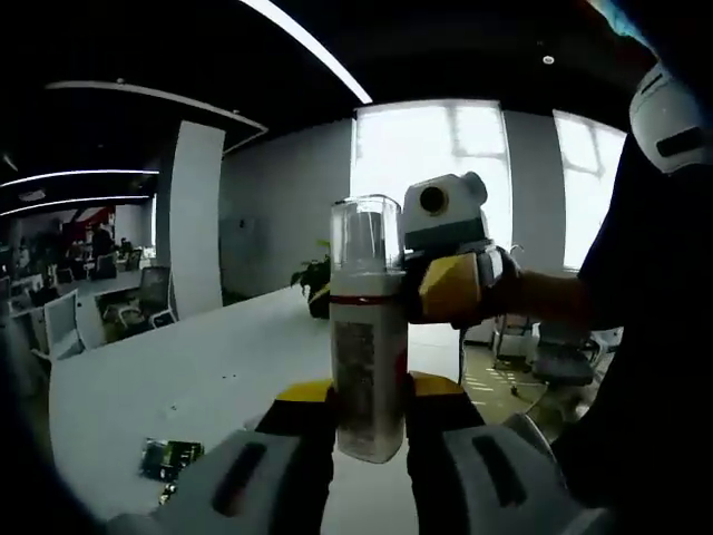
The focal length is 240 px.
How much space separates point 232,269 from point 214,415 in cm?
350.0

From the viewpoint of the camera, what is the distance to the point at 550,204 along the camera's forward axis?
1.74 m

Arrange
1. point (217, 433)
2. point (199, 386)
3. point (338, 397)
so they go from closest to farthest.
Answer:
point (338, 397) → point (217, 433) → point (199, 386)

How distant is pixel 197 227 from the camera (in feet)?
7.78

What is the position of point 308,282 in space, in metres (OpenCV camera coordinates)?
(-0.248, 0.070, 1.084)

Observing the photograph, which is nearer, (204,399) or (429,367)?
(204,399)

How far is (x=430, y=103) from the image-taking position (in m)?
2.09

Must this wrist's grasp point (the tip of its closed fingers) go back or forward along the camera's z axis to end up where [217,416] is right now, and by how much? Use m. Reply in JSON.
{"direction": "forward", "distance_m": 0.269}

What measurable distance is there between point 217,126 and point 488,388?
4400 millimetres

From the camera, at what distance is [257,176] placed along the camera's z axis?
308.5 centimetres

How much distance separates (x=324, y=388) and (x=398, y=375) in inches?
1.31

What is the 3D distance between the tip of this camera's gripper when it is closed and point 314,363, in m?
0.64

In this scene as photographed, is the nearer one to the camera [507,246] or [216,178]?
[507,246]

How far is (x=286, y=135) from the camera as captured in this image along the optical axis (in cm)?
284.2

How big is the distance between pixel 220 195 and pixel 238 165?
0.66 metres

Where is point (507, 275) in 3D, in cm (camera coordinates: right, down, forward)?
(15.4, 0.9, 21.3)

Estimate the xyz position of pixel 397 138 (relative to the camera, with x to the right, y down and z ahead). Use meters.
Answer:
(0.410, -1.454, 2.354)

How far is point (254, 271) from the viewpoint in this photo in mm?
3285

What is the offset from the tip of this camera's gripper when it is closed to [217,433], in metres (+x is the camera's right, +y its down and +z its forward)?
(-0.307, 0.307, 0.217)

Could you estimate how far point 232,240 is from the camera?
131.16 inches

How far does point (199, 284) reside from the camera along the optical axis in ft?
8.11

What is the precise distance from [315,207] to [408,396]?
2.86 meters

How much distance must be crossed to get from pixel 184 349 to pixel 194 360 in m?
0.10

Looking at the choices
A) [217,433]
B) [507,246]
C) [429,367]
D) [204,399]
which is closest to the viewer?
[217,433]

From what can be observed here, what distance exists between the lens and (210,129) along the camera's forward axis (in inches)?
86.77

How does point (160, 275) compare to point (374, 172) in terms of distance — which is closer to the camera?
point (160, 275)

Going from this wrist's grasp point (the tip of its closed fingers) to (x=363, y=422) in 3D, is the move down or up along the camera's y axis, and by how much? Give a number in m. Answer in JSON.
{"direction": "down", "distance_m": 0.017}
